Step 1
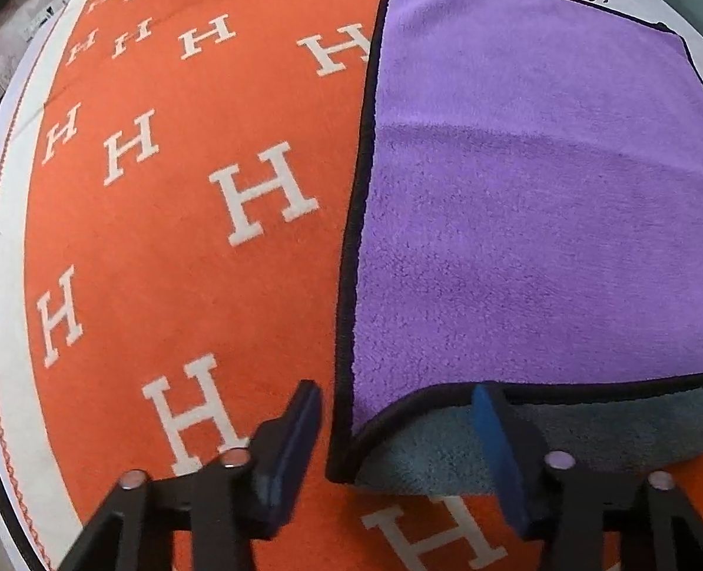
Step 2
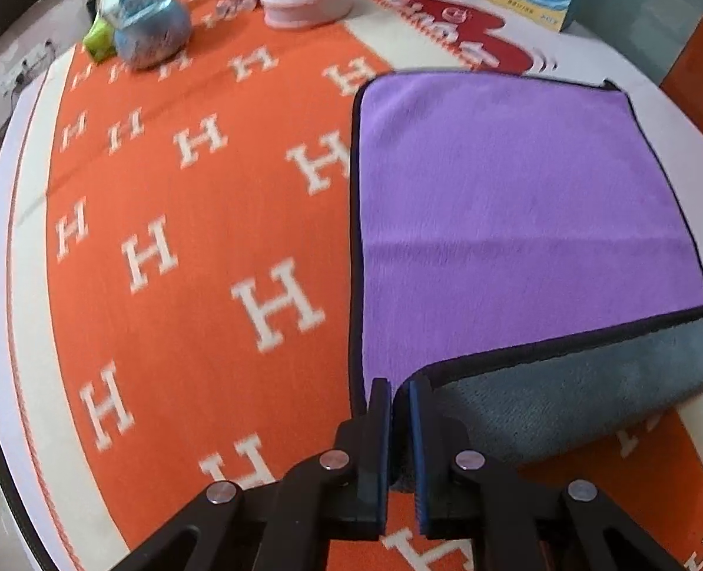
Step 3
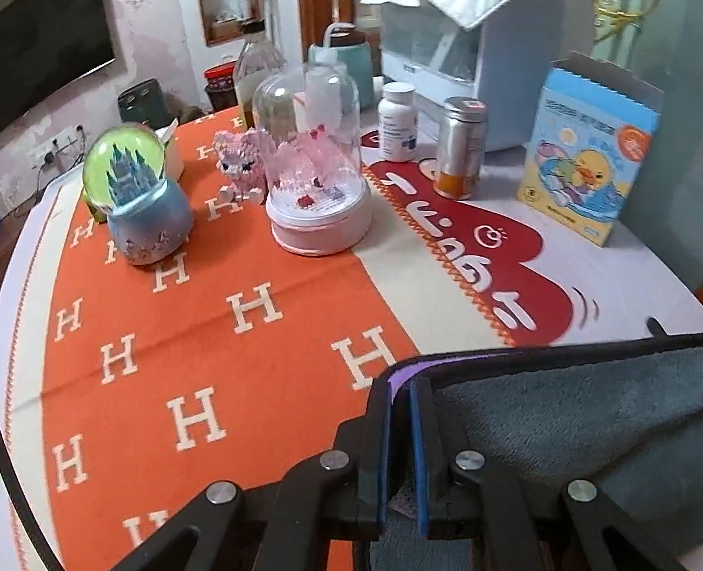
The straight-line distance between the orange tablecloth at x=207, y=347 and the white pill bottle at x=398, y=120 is 337 mm.
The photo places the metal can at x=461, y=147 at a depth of 353 mm.
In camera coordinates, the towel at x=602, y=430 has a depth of 134 mm.
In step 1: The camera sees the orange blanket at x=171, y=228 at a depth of 170 mm.
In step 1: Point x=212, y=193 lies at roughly 172 mm from the camera.
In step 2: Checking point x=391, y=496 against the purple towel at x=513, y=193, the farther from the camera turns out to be the purple towel at x=513, y=193.
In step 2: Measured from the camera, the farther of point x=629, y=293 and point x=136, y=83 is point x=136, y=83.
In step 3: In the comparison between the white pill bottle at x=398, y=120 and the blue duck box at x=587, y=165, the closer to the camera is the blue duck box.
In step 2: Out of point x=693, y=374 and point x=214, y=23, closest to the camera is point x=693, y=374.
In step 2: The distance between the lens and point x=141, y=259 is 242 mm.
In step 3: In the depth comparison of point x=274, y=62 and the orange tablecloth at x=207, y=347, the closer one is the orange tablecloth at x=207, y=347.
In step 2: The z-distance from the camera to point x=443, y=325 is 202 mm.
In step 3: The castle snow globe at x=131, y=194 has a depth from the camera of 324 mm.
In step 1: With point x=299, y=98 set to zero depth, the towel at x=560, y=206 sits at -39 mm.
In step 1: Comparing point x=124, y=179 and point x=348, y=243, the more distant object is point x=124, y=179.
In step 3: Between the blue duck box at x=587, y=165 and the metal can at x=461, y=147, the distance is 137 mm.
